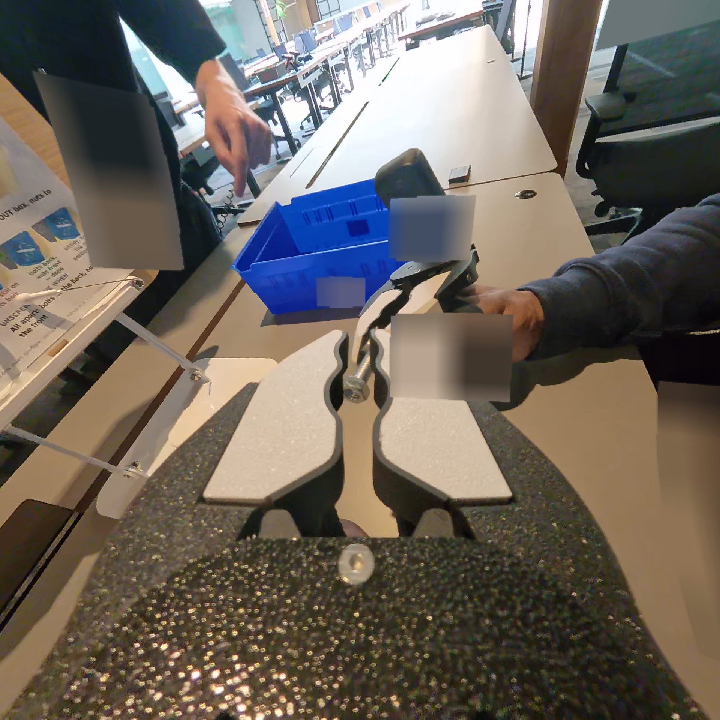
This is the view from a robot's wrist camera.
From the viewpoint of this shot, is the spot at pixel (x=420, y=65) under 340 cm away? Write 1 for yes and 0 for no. 1
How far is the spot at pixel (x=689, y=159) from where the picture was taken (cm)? 101.5 cm or so.
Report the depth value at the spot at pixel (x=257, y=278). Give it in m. 0.437 m from the camera.
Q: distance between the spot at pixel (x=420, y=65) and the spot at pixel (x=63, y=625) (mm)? roughly 2348 mm
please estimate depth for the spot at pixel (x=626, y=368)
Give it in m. The camera is 0.300 m from the spot at pixel (x=626, y=368).
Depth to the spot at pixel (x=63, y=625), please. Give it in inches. Its depth is about 10.9 in.
